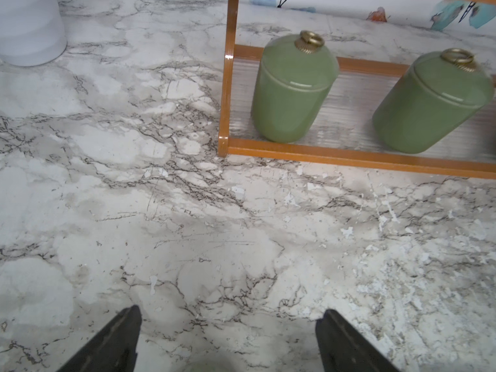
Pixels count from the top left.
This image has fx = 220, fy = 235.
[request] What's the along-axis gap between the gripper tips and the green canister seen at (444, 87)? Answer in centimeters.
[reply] 15.9 cm more.
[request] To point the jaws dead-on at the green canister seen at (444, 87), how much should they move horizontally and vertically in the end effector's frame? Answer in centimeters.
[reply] Move 20.2 cm right and 7.9 cm up.
